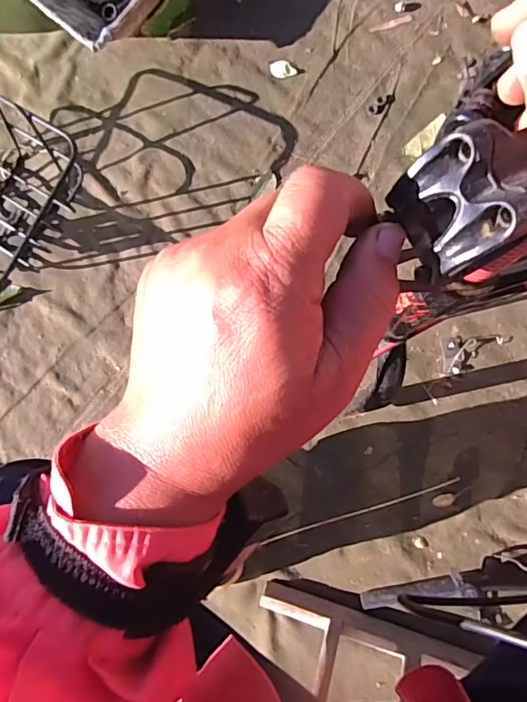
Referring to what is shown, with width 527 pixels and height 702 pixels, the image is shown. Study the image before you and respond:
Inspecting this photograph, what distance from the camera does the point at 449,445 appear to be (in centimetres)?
73.7

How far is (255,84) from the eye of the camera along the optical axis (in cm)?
82.3

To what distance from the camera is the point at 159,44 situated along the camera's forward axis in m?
0.841

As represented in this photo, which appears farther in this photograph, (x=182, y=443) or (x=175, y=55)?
(x=175, y=55)

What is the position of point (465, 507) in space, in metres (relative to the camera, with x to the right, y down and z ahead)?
(0.281, 0.218, 0.723)

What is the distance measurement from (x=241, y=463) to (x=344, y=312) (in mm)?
67

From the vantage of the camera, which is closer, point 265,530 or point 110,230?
point 265,530

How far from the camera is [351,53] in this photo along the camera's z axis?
81.2 centimetres

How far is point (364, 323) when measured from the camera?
189 mm

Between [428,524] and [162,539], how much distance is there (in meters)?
0.627

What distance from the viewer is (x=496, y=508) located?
28.20 inches

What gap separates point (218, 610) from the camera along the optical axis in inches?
29.87

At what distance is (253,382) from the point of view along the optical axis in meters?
0.175

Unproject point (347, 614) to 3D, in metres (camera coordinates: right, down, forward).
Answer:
(0.115, 0.366, 0.712)

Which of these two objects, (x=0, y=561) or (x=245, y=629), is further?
(x=245, y=629)

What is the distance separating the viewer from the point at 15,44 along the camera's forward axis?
2.855 feet

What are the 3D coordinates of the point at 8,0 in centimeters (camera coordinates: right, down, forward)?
(-42.0, -57.3, 87.8)

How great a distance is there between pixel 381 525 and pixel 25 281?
66.5 centimetres

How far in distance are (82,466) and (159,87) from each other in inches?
30.99

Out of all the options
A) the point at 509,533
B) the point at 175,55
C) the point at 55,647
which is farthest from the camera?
the point at 175,55

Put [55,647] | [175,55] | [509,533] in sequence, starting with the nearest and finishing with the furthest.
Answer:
[55,647] < [509,533] < [175,55]

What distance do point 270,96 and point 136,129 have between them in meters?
0.215

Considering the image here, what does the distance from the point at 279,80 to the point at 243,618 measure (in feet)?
2.657
